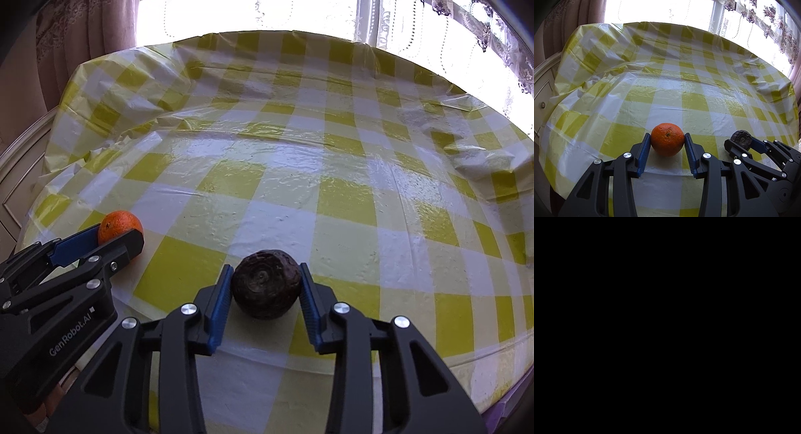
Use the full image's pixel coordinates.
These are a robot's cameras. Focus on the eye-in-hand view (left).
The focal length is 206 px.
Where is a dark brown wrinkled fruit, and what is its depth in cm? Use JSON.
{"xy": [266, 289], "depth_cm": 9.7}
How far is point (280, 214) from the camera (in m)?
0.169
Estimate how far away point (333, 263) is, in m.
0.140
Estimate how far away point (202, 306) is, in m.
0.083
